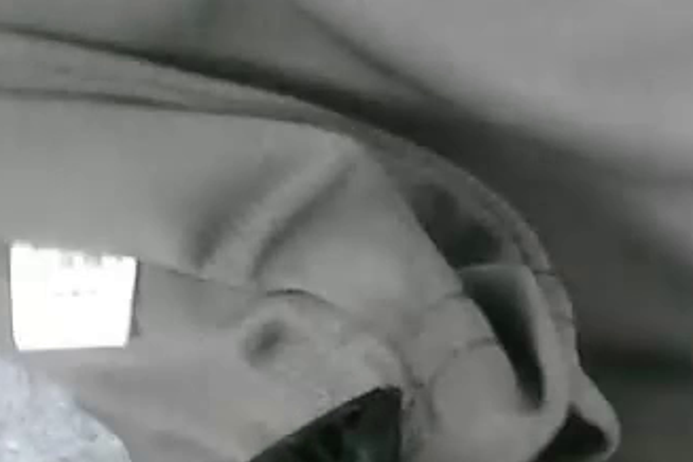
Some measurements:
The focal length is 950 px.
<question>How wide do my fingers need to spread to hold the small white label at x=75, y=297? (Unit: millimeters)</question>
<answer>20 mm</answer>
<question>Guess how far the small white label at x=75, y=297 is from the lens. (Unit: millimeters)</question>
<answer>154 mm</answer>
